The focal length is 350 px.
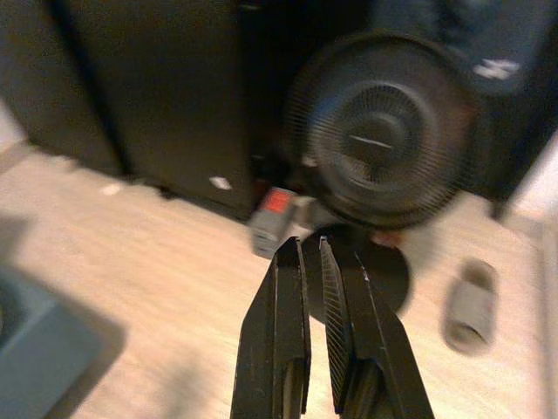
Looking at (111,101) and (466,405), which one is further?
(111,101)

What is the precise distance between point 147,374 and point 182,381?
0.08 metres

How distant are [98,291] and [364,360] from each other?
3.218 ft

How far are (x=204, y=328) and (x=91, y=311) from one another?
0.950ft

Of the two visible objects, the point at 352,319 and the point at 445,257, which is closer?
the point at 352,319

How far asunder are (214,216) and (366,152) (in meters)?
0.59

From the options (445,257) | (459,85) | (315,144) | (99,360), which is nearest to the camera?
(459,85)

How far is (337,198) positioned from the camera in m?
0.67

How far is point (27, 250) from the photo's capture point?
3.310ft

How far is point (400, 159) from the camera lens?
587 mm

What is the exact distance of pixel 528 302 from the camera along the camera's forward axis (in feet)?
2.87

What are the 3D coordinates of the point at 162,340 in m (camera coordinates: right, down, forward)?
(-0.263, 0.314, 0.820)

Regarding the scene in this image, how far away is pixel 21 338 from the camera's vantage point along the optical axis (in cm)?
54.2

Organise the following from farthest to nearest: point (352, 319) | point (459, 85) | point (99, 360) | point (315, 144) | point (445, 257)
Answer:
point (445, 257)
point (99, 360)
point (315, 144)
point (459, 85)
point (352, 319)

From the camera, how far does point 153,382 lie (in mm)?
759

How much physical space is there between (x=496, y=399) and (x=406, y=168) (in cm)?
54.1

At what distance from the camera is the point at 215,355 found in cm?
79.4

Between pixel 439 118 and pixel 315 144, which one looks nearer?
pixel 439 118

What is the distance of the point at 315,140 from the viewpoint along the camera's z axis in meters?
0.65

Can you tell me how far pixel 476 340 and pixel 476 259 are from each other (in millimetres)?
236

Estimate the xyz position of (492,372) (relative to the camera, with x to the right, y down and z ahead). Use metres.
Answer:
(0.469, 0.365, 0.767)

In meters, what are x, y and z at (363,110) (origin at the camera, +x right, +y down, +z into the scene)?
(0.143, -0.155, 0.588)

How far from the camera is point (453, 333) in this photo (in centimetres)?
81.8
